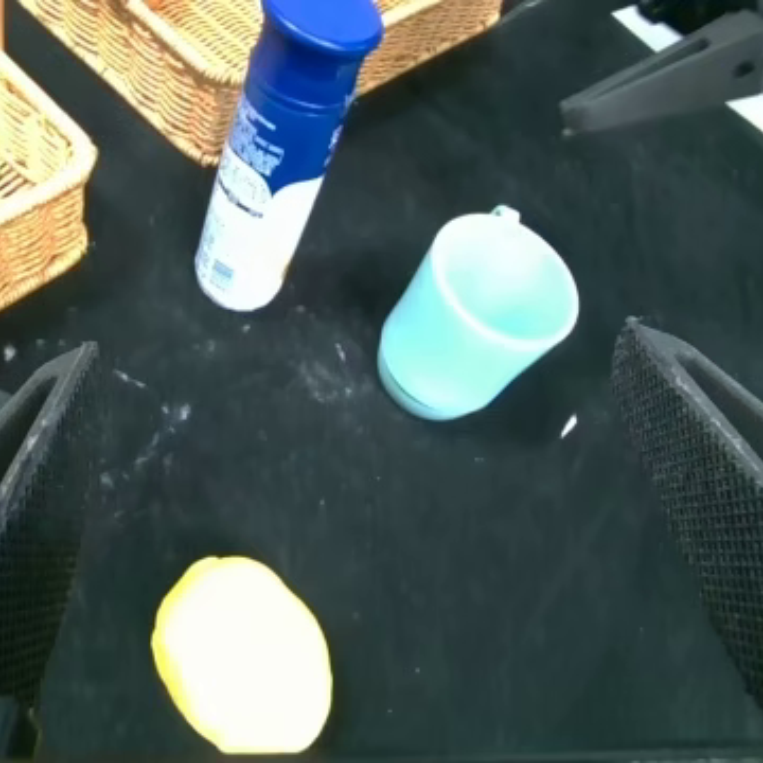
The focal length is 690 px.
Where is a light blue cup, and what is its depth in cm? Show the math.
Location: (460, 359)
Opposite edges: (391, 395), (544, 242)
Size in pixels = √((544 - 391)² + (395 - 242)²) = 216 px
Physical size ≈ 11.4 cm
Distance = focal length × physical size / size in pixels = 690 × 11.4 / 216 = 36.4 cm
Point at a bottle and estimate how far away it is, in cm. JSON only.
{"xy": [321, 32], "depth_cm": 25.1}
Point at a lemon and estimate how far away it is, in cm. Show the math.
Location: (240, 645)
Opposite edges: (155, 655), (327, 655)
Size in pixels = 327 - 155 = 172 px
Physical size ≈ 6.5 cm
Distance = focal length × physical size / size in pixels = 690 × 6.5 / 172 = 26.1 cm
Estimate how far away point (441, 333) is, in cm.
33.3
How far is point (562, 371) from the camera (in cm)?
44.1
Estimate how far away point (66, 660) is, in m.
0.278
